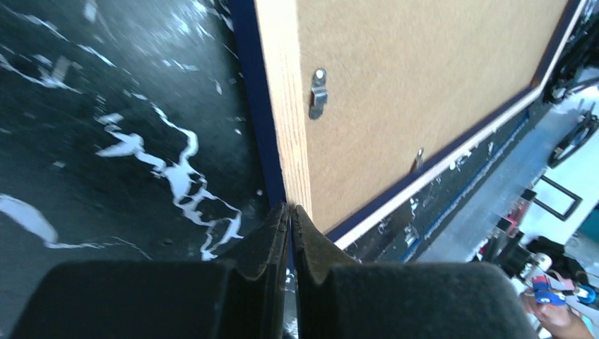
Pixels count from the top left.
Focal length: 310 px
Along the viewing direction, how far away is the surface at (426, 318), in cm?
3.0 centimeters
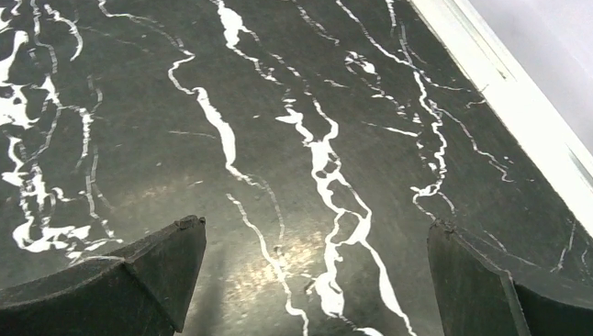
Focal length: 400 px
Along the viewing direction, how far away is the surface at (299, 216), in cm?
20.1 centimeters
